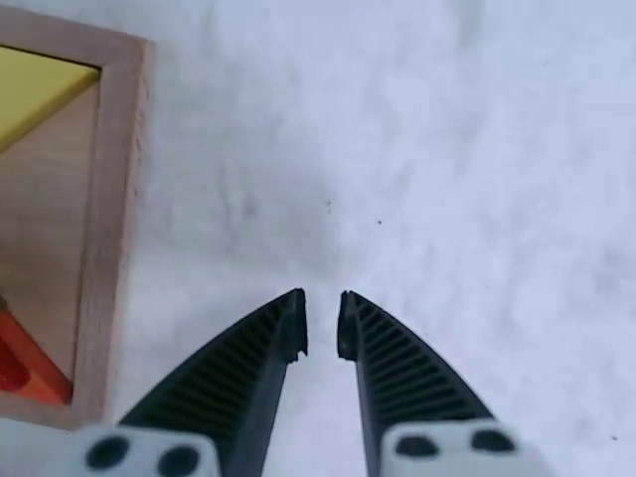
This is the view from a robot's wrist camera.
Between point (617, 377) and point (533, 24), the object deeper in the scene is point (617, 377).
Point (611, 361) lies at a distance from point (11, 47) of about 195 mm.
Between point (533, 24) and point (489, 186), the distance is 43 mm.
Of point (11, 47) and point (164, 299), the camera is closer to point (11, 47).
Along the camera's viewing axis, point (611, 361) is 142 mm out.
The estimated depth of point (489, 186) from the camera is 129 mm.
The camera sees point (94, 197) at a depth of 126 mm.
